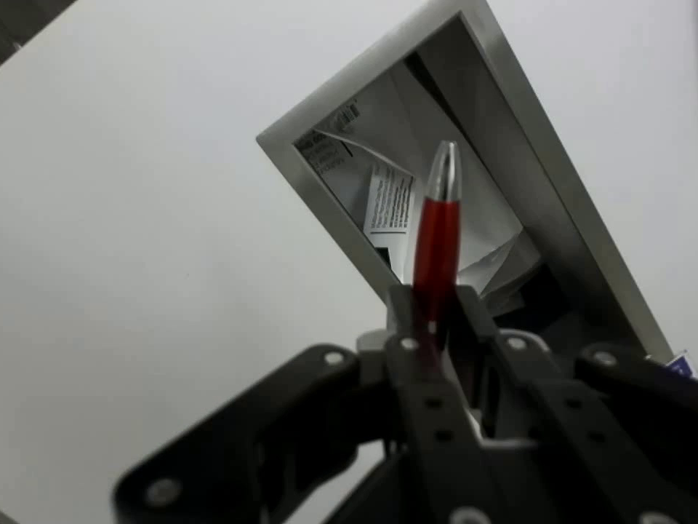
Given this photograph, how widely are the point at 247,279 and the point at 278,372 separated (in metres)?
0.26

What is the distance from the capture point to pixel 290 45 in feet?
1.05

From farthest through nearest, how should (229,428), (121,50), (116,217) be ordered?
(116,217) > (121,50) > (229,428)

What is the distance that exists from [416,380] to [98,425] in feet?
1.17

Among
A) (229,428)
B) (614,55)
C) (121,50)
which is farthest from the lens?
(614,55)

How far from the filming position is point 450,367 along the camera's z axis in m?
0.16

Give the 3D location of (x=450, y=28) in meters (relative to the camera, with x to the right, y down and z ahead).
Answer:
(0.065, -0.150, 0.346)

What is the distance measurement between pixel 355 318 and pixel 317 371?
0.28 m

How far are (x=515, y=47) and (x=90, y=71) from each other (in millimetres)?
262

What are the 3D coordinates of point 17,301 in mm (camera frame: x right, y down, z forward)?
(-218, 26, 344)

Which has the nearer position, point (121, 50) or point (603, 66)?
point (121, 50)

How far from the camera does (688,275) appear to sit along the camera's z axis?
0.44m

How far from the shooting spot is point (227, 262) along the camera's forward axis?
14.15 inches

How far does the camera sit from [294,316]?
15.05 inches

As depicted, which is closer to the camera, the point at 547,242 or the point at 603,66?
the point at 603,66

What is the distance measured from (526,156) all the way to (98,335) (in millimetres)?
326

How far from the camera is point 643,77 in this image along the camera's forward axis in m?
0.37

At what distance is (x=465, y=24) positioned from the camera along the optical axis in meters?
0.34

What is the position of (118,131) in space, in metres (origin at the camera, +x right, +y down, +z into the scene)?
(-0.140, -0.079, 0.320)

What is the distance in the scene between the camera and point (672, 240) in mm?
421

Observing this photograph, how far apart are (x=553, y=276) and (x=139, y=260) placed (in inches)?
15.45

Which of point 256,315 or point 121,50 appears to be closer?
point 121,50

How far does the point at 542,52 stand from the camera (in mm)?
351
